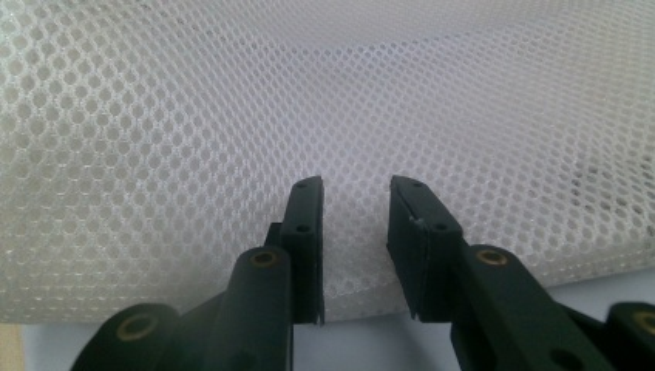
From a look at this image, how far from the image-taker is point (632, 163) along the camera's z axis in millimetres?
116

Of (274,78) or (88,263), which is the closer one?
(88,263)

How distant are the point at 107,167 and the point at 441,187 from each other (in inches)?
4.21

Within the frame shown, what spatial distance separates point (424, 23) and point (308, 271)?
0.483 ft

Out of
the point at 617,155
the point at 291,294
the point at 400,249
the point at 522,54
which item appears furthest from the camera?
the point at 522,54

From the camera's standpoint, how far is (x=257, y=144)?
0.393 ft

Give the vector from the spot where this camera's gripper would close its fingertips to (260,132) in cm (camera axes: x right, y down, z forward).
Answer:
(-3.3, -2.6, 1.2)

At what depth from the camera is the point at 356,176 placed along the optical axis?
0.121 m

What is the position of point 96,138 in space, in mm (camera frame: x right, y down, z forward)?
(-62, -13, 89)

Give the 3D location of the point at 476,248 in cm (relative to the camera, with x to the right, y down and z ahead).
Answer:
(3.1, 1.3, 7.0)

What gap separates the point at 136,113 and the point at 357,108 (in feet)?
0.273

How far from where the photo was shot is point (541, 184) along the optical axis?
0.370 feet

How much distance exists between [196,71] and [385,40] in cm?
9.3

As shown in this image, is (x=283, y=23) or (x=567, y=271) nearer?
(x=567, y=271)

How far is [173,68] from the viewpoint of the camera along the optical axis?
0.111 meters

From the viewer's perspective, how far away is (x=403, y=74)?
6.16 inches

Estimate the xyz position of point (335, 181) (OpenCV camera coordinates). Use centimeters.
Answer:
(0.3, -0.1, 11.9)

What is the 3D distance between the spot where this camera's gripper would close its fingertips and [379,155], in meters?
0.026

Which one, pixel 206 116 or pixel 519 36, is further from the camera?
pixel 519 36

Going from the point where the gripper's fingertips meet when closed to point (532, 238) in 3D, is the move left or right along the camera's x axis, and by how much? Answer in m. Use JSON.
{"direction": "right", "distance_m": 0.053}

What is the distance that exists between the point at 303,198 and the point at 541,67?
0.456 feet

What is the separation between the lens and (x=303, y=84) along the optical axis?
14.8cm

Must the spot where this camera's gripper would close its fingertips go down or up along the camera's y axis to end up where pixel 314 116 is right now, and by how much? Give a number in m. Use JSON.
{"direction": "up", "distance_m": 0.035}

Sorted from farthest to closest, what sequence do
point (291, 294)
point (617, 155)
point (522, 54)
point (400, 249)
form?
point (522, 54)
point (617, 155)
point (400, 249)
point (291, 294)

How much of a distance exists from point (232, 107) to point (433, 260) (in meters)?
0.089

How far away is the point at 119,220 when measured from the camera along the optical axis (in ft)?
0.298

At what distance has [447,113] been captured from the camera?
0.465ft
